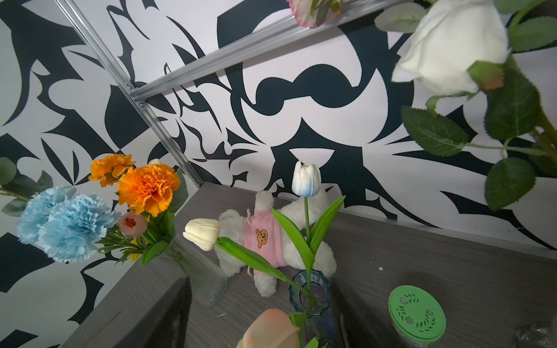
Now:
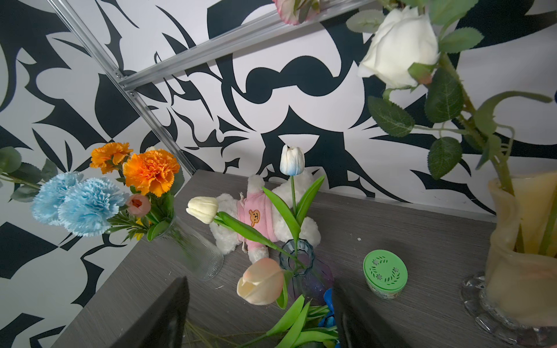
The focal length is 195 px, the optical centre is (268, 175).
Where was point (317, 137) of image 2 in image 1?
[332, 151]
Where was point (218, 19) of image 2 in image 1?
[228, 27]
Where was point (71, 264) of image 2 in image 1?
[69, 279]
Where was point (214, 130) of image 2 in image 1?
[222, 143]
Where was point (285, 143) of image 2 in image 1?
[297, 159]
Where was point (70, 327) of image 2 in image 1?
[64, 346]
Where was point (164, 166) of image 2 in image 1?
[162, 182]
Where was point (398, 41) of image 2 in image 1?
[454, 33]
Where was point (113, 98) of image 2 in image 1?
[123, 109]
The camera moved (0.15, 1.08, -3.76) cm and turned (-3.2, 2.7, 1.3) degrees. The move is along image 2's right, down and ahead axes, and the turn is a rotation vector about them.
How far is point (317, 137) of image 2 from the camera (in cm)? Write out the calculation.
Match in image 1: (332, 151)
Lens distortion: small
Without the rotation = (332, 151) rotated by (3.2, -2.7, -1.3) degrees = (322, 139)
Shift in x = 322 - 317 = 5 px, too small to triangulate
Estimated depth ≈ 47.8 cm
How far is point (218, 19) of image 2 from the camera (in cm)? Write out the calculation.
Match in image 1: (228, 27)
Lens distortion: small, but non-square pixels can throw off triangulation
Estimated depth ≈ 38.6 cm
